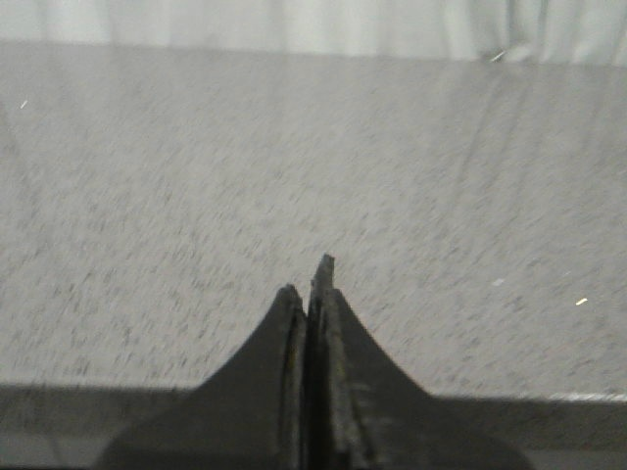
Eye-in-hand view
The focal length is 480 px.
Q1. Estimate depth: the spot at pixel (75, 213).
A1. It's 32.5 cm away.

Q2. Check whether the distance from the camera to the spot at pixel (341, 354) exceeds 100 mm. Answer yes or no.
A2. No

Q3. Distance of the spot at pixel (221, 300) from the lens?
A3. About 25.6 cm from the camera.

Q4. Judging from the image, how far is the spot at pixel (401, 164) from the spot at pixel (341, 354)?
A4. Just about 34.6 cm.

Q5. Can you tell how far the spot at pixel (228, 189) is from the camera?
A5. About 36.2 cm from the camera.

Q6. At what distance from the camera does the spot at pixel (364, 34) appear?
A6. Estimated at 74.6 cm.

